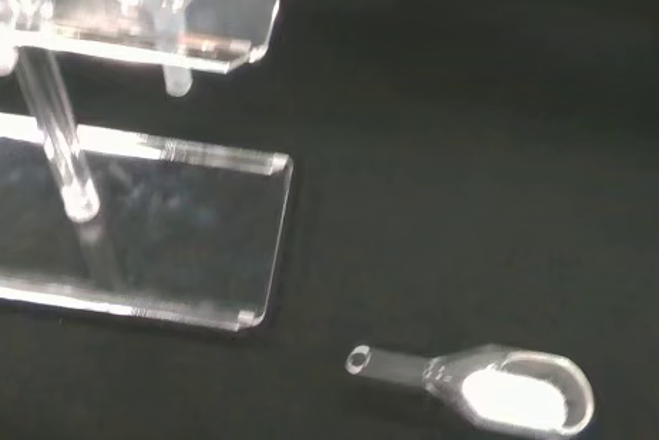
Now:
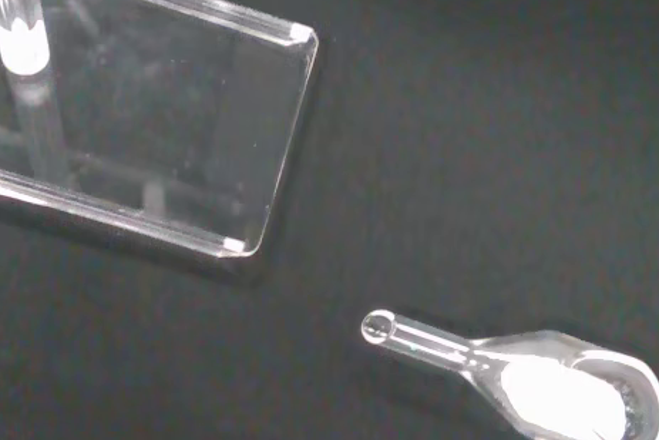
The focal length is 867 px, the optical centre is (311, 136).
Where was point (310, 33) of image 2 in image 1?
[287, 159]
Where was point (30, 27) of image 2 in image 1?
[83, 187]
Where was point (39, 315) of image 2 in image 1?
[110, 388]
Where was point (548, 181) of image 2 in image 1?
[481, 239]
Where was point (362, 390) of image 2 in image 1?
[354, 412]
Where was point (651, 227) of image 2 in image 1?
[566, 261]
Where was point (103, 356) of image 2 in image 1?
[159, 411]
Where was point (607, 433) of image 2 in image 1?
[546, 418]
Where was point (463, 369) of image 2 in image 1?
[426, 383]
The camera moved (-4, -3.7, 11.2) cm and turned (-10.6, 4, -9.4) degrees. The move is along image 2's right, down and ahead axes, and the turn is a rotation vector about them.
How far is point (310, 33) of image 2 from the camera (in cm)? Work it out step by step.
In image 1: (287, 159)
Lens distortion: small
Without the rotation = (287, 159) rotated by (10.6, -4, 9.4) degrees = (235, -12)
Disparity in x = 235 − 310 = -75 px
Pixels from centre = 235 − 311 = -76 px
Depth = (focal length × move right − pixels from centre × move ahead) / disparity = (867 × (-4) − (-76) × 11.2) / (-75) = (-3468 − (-851.2)) / (-75) = -2616.8 / (-75) = 34.9 cm
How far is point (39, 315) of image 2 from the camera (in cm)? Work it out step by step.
In image 1: (110, 388)
Lens distortion: small
Without the rotation = (110, 388) rotated by (10.6, -4, 9.4) degrees = (27, 185)
Disparity in y = 185 − 315 = -130 px
Pixels from centre = 185 − 136 = 49 px
Depth = (focal length × move down − pixels from centre × move ahead) / disparity = (867 × (-3.7) − 49 × 11.2) / (-130) = (-3207.9 − 548.8) / (-130) = -3756.7 / (-130) = 28.9 cm
